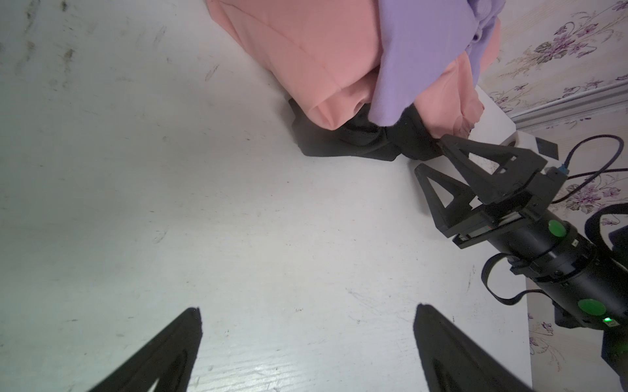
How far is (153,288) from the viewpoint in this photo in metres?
0.141

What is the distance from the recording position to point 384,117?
175 millimetres

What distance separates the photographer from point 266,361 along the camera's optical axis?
17.6cm

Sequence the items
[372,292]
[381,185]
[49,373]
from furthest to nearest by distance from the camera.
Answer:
[381,185], [372,292], [49,373]

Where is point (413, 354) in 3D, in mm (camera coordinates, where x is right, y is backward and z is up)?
(129, -275, -189)

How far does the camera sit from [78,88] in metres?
0.130

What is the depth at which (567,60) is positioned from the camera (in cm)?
45.5

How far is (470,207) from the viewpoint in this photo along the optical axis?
27.0 cm

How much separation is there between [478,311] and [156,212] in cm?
49.2

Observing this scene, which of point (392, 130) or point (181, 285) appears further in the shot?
point (392, 130)

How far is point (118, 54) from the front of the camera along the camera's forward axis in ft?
0.466

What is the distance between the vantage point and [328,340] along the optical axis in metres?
0.209

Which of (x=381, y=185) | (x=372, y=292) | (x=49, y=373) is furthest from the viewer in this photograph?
(x=381, y=185)

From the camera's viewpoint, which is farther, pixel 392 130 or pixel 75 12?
pixel 392 130

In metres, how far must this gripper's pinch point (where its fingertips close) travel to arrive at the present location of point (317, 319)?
0.125

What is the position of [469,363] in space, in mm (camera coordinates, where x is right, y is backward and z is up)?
(47, -64, -47)

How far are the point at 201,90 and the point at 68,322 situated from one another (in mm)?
154

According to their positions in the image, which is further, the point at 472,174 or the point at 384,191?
the point at 384,191

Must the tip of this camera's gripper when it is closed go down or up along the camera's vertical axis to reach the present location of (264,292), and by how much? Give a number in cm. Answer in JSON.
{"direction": "down", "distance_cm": 2.5}

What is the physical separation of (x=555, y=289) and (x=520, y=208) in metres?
0.089

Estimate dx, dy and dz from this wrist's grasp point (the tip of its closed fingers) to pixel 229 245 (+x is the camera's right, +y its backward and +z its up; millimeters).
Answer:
(-60, -74, 14)

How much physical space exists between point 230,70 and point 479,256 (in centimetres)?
47.5

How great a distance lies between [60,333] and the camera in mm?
118

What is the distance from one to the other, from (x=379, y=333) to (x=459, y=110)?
0.259 metres

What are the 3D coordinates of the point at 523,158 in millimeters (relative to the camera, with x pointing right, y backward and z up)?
(200, -206, 31)

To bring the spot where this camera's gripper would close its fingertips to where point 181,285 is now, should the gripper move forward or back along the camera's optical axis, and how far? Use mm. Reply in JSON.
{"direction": "forward", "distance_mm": 55}

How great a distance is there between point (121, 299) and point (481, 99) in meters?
0.643
